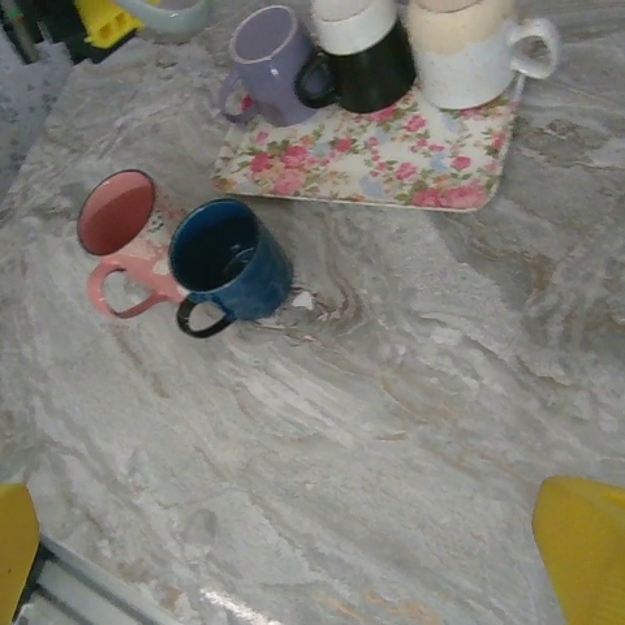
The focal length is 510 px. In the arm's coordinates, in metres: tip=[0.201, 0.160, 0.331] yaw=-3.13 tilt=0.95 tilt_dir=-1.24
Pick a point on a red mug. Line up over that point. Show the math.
Red mug: at (120, 227)
Where the gripper would land: (466, 537)
Gap right in the picture ≈ -0.268 m
Gap up in the picture ≈ 0.282 m
Picture right, in the arm's axes = (cos(yaw), sin(yaw)) = (cos(-3.13), sin(-3.13)) = (-1.000, -0.012)
Picture up, in the arm's axes = (-sin(yaw), cos(yaw)) = (0.012, -1.000)
Move = gap right × picture right + gap up × picture up = -0.268 × (-1.000, -0.012) + 0.282 × (0.012, -1.000) = (0.271, -0.279) m
Target = tip + move = (0.201, 0.160) + (0.271, -0.279) = (0.472, -0.119) m
Length of the move = √(0.271² + (-0.279)²) = 0.389 m
Lined up already (within 0.02 m)? 0.389 ≥ 0.02, so no
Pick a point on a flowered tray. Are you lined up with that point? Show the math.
Flowered tray: at (413, 155)
Where the gripper would land: (466, 537)
Gap right in the picture ≈ 0.007 m (measured parallel to the ground, though from here the point appears left of the landing spot)
Gap up in the picture ≈ 0.332 m
Picture right, in the arm's axes = (cos(yaw), sin(yaw)) = (cos(-3.13), sin(-3.13)) = (-1.000, -0.012)
Picture up, in the arm's axes = (-sin(yaw), cos(yaw)) = (0.012, -1.000)
Move = gap right × picture right + gap up × picture up = 0.007 × (-1.000, -0.012) + 0.332 × (0.012, -1.000) = (-0.003, -0.332) m
Target = tip + move = (0.201, 0.160) + (-0.003, -0.332) = (0.198, -0.172) m
Length of the move = √((-0.003)² + (-0.332)²) = 0.332 m
Lined up (within 0.02 m)? 0.332 ≥ 0.02, so no
